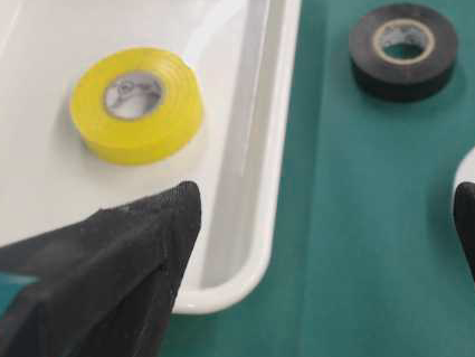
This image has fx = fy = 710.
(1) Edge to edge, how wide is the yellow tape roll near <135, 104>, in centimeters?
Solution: 7.3 cm.
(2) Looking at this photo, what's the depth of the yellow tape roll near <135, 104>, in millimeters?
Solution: 435 mm.
